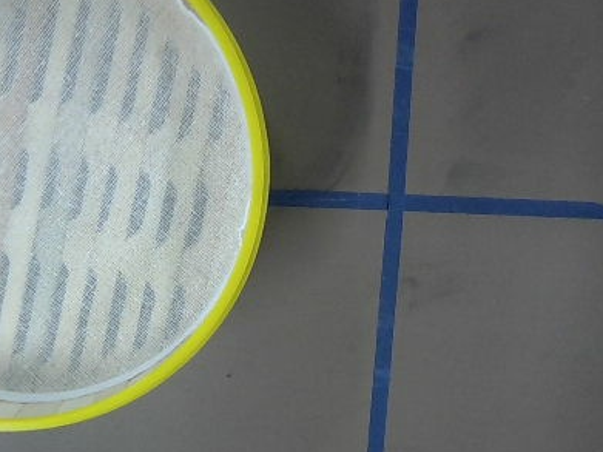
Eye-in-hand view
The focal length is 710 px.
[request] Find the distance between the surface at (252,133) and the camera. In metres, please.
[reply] approximately 0.297 metres
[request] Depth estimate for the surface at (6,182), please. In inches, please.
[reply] approximately 12.4 inches
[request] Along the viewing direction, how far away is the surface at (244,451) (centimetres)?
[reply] approximately 43.3 centimetres
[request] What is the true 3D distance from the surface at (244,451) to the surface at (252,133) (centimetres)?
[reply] approximately 22.4 centimetres
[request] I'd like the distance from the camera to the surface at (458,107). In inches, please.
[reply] approximately 16.3 inches
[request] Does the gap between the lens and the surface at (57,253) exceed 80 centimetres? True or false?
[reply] false
